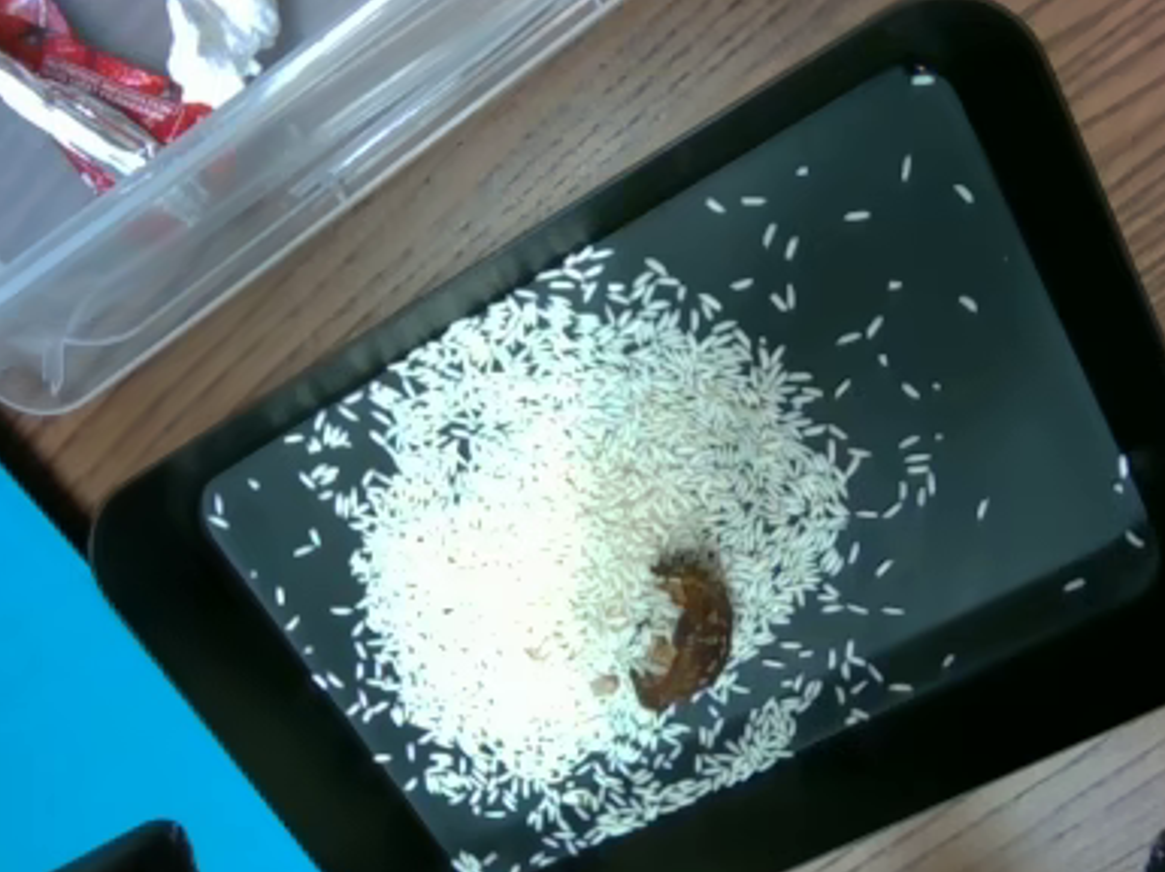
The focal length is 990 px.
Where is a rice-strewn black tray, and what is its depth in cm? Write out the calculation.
Pixel: (1072, 585)
Edge pixels: (523, 241), (883, 826)
Span in pixels = sqrt((883 - 523)**2 + (826 - 241)**2) = 687 px
Real span ~ 19.4 cm
Depth = focal length * real span / span in pixels = 990 * 19.4 / 687 = 28.0 cm
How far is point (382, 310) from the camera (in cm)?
28.0
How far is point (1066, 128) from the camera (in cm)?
21.6
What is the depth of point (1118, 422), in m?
0.274
